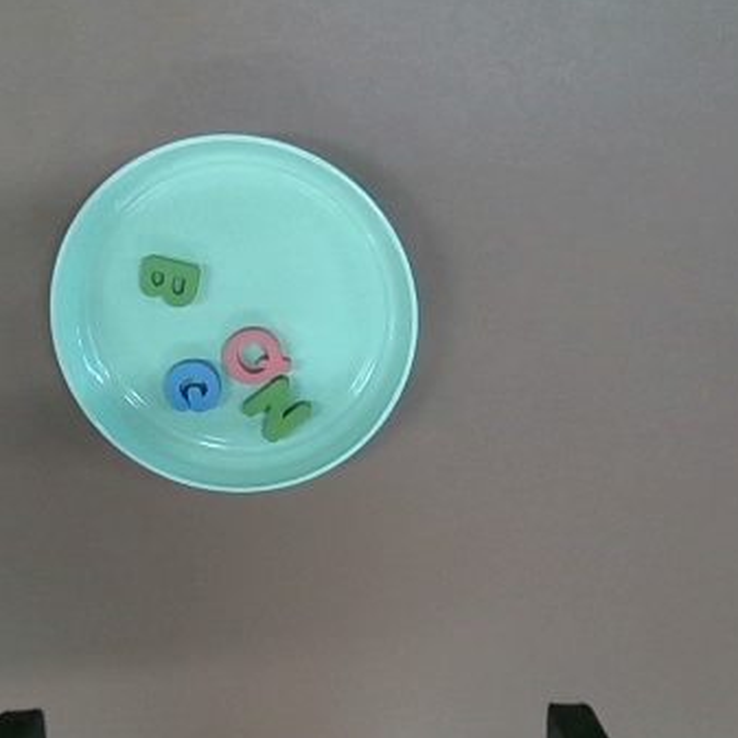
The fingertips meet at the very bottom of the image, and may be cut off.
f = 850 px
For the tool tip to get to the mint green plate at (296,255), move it two centimetres left, eleven centimetres up and thirty-two centimetres forward.
